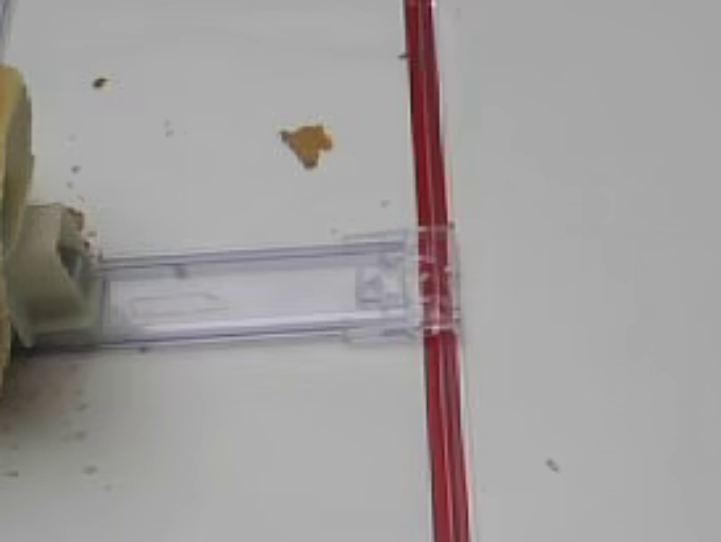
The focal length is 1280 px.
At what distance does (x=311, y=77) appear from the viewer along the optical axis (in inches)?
18.25

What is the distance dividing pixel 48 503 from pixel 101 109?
0.503ft

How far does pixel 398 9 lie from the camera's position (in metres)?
0.48

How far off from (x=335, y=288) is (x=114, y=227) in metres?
0.08

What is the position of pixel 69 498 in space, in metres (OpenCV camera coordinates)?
(-0.083, 0.065, 0.374)

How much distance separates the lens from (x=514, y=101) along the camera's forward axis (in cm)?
44.9

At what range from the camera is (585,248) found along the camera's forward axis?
41.0 cm

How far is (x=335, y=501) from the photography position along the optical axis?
36.6cm

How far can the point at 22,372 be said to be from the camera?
0.40 metres

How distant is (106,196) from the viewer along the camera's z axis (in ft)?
1.44

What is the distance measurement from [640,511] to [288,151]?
17.3 centimetres

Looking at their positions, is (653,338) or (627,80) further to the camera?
(627,80)

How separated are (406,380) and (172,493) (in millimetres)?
76

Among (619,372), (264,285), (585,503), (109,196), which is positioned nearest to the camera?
(585,503)

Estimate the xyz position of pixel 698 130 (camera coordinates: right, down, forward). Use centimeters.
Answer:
(11.6, -4.8, 43.5)

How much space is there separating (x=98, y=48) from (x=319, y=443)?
0.19 metres

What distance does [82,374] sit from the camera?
0.40m

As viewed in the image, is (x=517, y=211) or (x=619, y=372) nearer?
(x=619, y=372)

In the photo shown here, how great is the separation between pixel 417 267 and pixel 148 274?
8.7 centimetres

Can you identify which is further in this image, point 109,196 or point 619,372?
point 109,196

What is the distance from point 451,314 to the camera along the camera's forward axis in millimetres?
399

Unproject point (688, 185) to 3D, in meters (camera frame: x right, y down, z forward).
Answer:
(0.108, -0.028, 0.421)

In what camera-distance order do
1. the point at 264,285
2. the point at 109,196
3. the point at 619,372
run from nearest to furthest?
the point at 619,372
the point at 264,285
the point at 109,196
